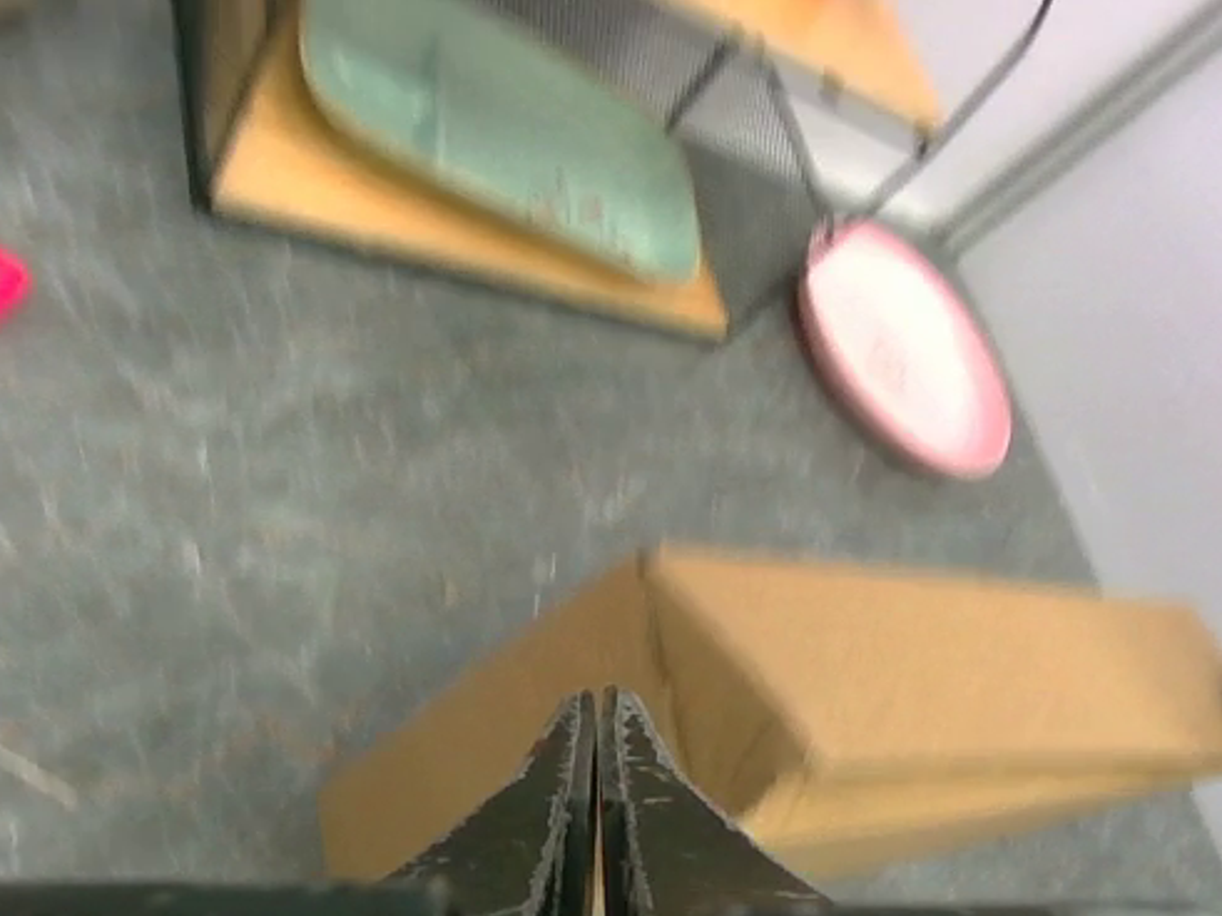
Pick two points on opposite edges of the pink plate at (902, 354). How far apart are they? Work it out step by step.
Physical size ≈ 19.5 cm
Edge pixels: (833, 239), (975, 476)
Apparent size = √((975 - 833)² + (476 - 239)²) = 276 px
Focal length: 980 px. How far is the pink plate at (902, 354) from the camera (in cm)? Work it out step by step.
Distance from the camera = focal length × physical size / apparent size = 980 × 19.5 / 276 = 69.2 cm
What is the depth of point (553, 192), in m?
0.498
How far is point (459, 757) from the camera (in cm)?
24.9
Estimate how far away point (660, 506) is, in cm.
48.2
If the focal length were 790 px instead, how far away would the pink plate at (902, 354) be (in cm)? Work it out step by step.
Distance from the camera = focal length × physical size / apparent size = 790 × 19.5 / 276 = 55.8 cm
